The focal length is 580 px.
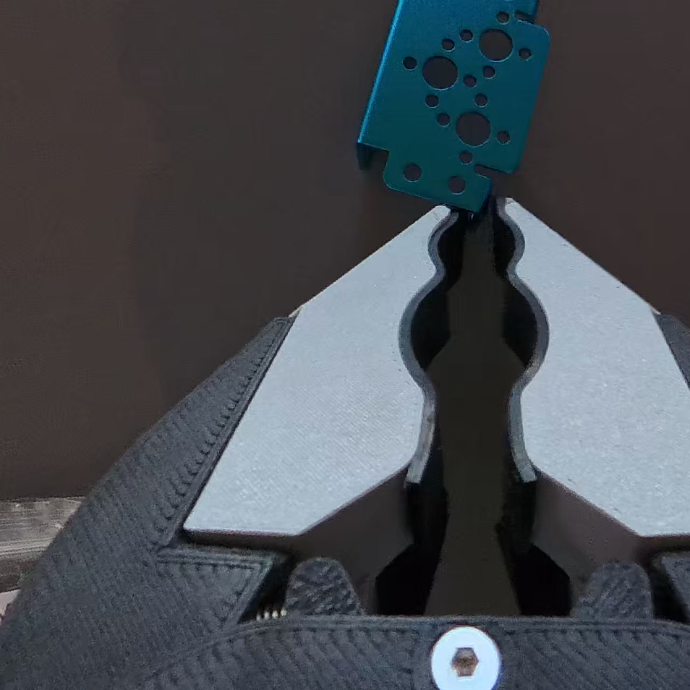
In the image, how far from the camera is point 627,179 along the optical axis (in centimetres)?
14.4

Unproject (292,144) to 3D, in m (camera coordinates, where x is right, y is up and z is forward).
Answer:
(-0.012, 0.053, 0.152)

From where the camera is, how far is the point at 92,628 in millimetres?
69

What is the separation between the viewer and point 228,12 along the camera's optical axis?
151mm

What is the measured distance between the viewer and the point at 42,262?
15.9 cm

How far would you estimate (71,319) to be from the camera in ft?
0.521

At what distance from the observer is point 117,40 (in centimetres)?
15.4

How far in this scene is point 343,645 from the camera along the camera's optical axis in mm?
58

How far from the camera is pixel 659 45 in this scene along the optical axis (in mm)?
141

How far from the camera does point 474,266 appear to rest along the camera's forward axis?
0.492 feet
